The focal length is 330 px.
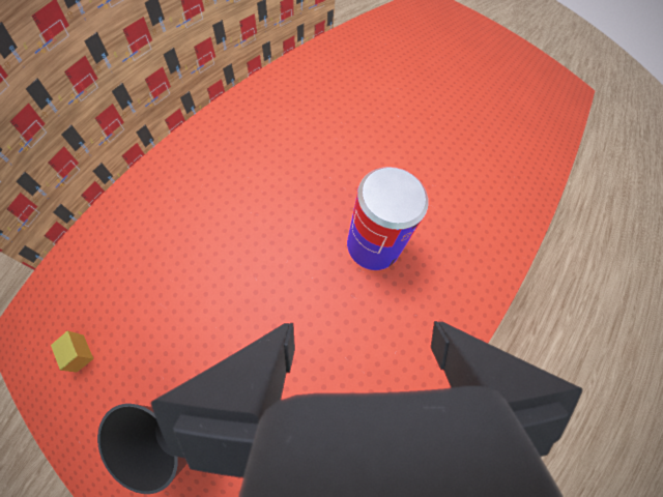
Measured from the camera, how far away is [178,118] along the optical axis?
83.5cm

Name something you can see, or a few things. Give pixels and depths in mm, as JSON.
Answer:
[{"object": "cup", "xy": [137, 449], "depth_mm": 257}, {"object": "can", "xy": [385, 216], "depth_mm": 281}, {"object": "cube", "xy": [71, 352], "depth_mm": 296}]

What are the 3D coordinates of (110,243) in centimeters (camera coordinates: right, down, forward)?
(-30.6, -0.6, 38.8)

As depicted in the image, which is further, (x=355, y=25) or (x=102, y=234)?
(x=355, y=25)

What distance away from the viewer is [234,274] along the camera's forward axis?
0.38m

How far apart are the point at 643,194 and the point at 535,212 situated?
1.81 meters

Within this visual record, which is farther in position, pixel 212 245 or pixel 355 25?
pixel 355 25

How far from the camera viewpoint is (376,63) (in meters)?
0.54

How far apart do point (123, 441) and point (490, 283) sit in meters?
0.46

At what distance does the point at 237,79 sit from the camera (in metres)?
0.91

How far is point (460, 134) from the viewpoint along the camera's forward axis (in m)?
0.48

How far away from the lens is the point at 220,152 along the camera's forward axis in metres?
0.45

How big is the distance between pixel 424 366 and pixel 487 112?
443 millimetres

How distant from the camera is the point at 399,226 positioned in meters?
0.28

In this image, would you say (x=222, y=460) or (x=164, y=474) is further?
(x=164, y=474)

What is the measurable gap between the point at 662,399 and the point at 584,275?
2.723ft

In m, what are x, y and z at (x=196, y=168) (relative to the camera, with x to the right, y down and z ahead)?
(-0.193, -0.115, 0.437)

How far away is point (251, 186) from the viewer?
42.8 cm
